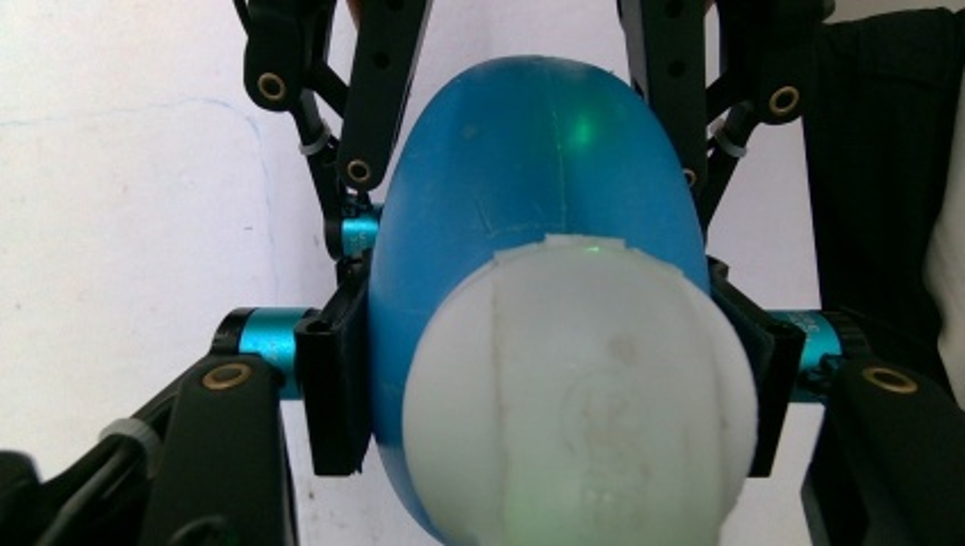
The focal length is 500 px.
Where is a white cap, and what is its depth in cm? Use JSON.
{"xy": [581, 408], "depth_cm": 5.4}
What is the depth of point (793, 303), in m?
0.270
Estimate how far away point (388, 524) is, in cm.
28.2
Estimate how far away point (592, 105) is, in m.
0.085
